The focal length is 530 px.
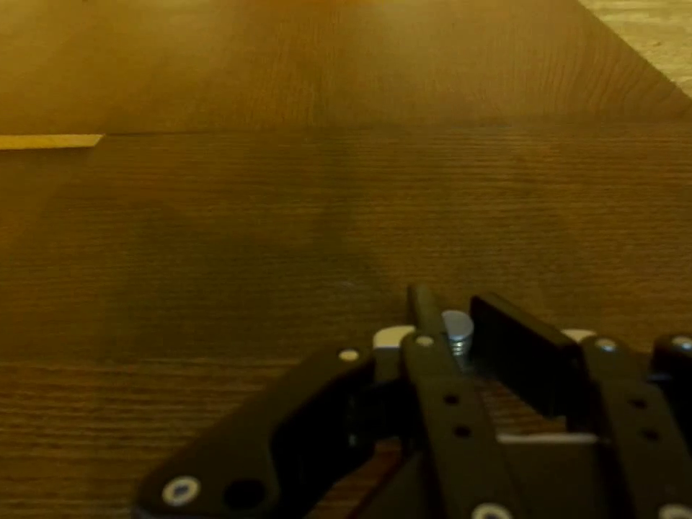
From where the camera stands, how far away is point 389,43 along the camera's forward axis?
1.372ft

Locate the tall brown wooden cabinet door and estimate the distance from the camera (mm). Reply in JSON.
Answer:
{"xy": [330, 57], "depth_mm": 399}

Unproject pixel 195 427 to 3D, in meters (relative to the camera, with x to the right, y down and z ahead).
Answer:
(-0.046, 0.052, 0.164)

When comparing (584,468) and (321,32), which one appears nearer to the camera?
(584,468)

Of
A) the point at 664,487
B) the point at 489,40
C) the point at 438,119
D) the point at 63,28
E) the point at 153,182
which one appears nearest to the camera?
the point at 664,487

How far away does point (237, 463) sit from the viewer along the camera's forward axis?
8.9 centimetres

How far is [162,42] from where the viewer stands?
17.09 inches

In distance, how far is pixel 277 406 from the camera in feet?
0.34

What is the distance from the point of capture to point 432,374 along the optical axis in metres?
0.11

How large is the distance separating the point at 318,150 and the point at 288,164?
0.84 inches

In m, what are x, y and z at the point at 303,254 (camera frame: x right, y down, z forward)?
(-0.018, -0.002, 0.225)

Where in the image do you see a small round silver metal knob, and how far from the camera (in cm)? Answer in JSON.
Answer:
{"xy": [458, 324], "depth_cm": 16.0}

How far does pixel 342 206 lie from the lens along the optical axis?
25.0 cm

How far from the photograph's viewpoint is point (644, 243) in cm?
22.1

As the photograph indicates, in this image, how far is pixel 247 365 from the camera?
0.18 m

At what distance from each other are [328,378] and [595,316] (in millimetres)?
125

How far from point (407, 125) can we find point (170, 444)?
0.22 m

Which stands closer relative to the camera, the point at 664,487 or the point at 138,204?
the point at 664,487

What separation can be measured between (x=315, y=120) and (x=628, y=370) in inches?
9.75

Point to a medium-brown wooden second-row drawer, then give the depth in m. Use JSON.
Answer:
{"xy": [344, 208], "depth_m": 0.248}
